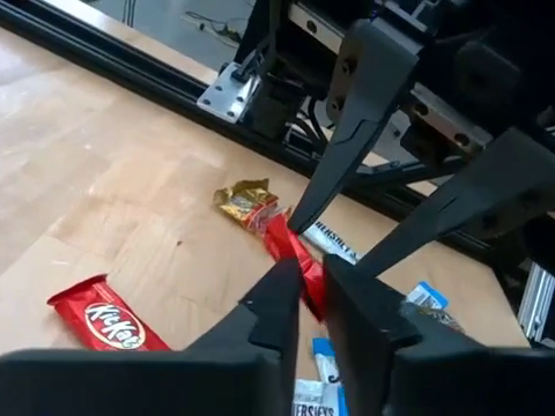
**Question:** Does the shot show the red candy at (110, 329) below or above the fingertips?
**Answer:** Below

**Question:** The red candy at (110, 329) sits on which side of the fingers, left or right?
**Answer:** Left

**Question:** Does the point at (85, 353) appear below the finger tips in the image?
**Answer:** Yes

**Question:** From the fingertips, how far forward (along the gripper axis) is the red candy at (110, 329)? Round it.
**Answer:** 7 cm

